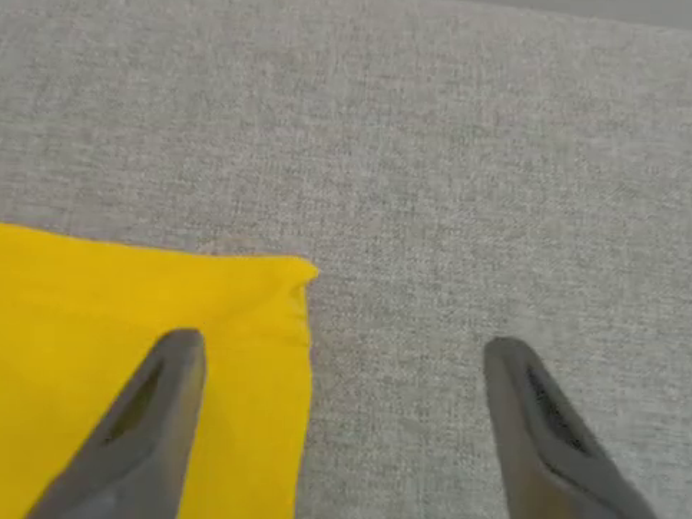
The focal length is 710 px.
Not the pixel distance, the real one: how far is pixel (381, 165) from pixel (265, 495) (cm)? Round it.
Roughly 8 cm.

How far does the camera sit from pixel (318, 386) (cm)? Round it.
Roughly 14 cm.

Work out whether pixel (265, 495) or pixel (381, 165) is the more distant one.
Pixel (381, 165).

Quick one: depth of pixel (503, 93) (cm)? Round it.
Roughly 18 cm.

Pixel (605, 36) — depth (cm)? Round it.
Roughly 19 cm.

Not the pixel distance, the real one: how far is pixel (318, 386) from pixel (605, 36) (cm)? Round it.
Roughly 12 cm.

